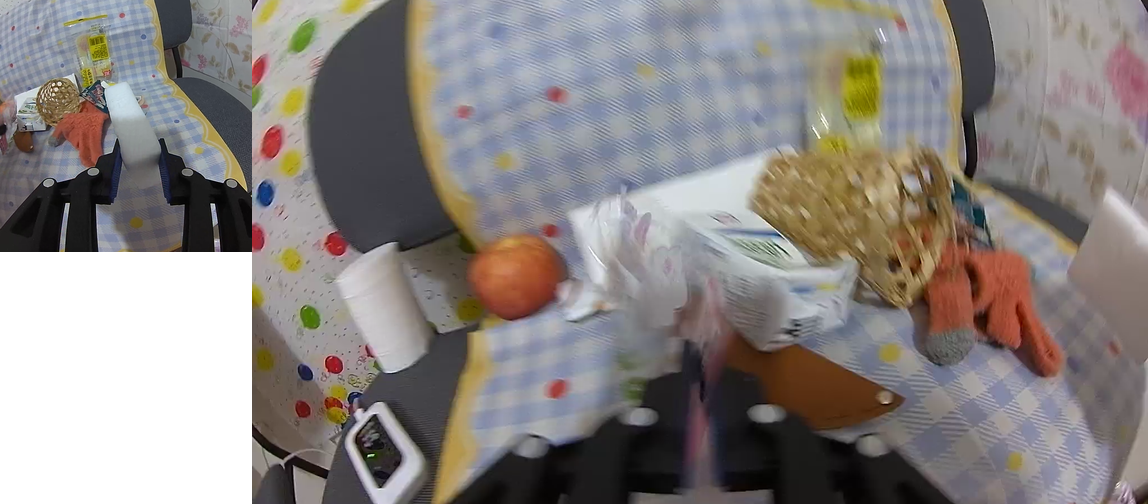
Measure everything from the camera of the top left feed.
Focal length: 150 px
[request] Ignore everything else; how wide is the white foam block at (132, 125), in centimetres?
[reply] approx. 2.9 centimetres
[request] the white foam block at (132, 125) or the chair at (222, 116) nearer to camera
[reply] the white foam block
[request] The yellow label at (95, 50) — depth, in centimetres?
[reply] approx. 37.2 centimetres
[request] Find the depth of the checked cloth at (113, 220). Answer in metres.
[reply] approx. 0.138 metres
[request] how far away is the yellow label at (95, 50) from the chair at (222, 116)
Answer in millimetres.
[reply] approx. 343 millimetres
